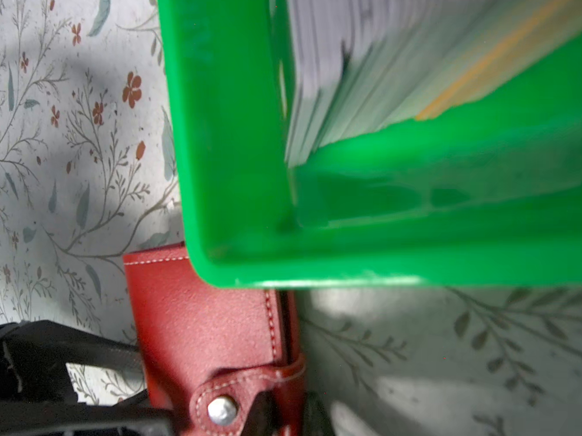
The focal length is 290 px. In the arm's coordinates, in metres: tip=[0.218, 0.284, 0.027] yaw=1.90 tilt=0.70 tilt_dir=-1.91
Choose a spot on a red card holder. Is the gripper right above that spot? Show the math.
Red card holder: at (218, 339)
Spot straight below the gripper: (286, 408)
Gap right in the picture ≈ -0.023 m
Gap up in the picture ≈ 0.019 m
Picture right, in the arm's axes = (cos(yaw), sin(yaw)) = (cos(1.90), sin(1.90)) = (-0.323, 0.946)
Picture up, in the arm's axes = (-sin(yaw), cos(yaw)) = (-0.946, -0.323)
Move = gap right × picture right + gap up × picture up = -0.023 × (-0.323, 0.946) + 0.019 × (-0.946, -0.323) = (-0.011, -0.028) m
New position = tip + move = (0.218, 0.284) + (-0.011, -0.028) = (0.207, 0.256) m
Length of the move = √((-0.011)² + (-0.028)²) = 0.030 m
Lined up (within 0.02 m)? 0.030 ≥ 0.02, so no
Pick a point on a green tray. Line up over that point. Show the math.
Green tray: at (559, 181)
Spot straight below the gripper: (286, 408)
Gap right in the picture ≈ 0.066 m
Gap up in the picture ≈ 0.064 m
Picture right, in the arm's axes = (cos(yaw), sin(yaw)) = (cos(1.90), sin(1.90)) = (-0.323, 0.946)
Picture up, in the arm's axes = (-sin(yaw), cos(yaw)) = (-0.946, -0.323)
Move = gap right × picture right + gap up × picture up = 0.066 × (-0.323, 0.946) + 0.064 × (-0.946, -0.323) = (-0.082, 0.042) m
New position = tip + move = (0.218, 0.284) + (-0.082, 0.042) = (0.136, 0.326) m
Length of the move = √((-0.082)² + 0.042²) = 0.092 m
Already lined up (within 0.02 m)? 0.092 ≥ 0.02, so no
